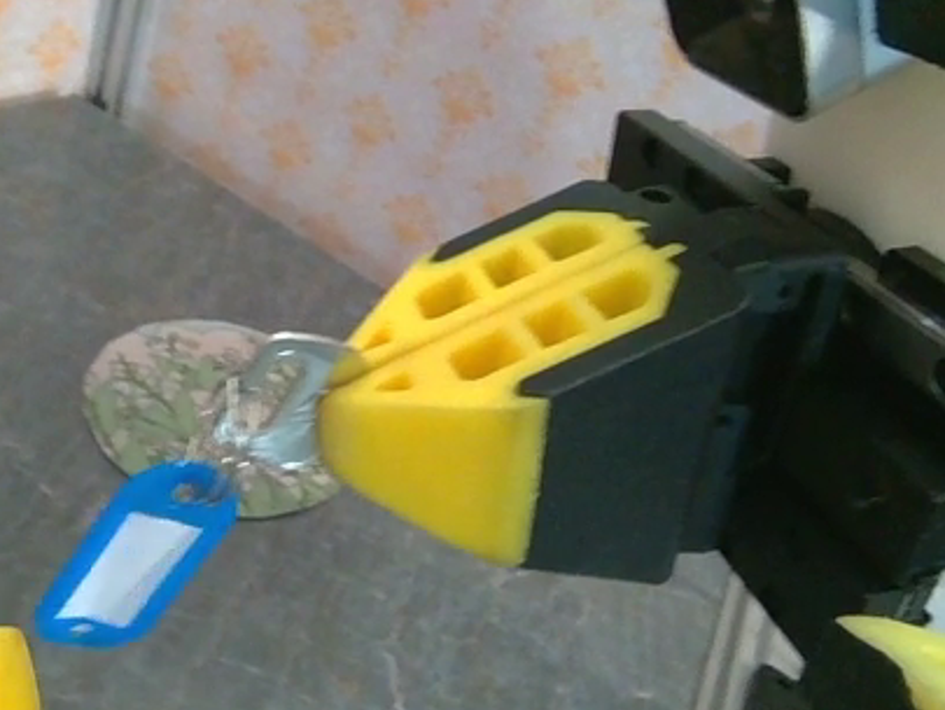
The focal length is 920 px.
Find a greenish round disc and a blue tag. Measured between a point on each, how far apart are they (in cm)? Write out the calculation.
Greenish round disc: pixel (155, 381), depth ≈ 58.8 cm
Blue tag: pixel (171, 512), depth ≈ 15.4 cm
Gap in the image plane ≈ 12.6 cm
Depth gap = 58.8 − 15.4 = 43.4 cm
Distance = √(gap in the image plane² + depth gap²) = √(12.6² + 43.4²) = 45.2 cm
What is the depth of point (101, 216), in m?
0.720
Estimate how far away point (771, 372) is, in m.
0.158
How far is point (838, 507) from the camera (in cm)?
15.4
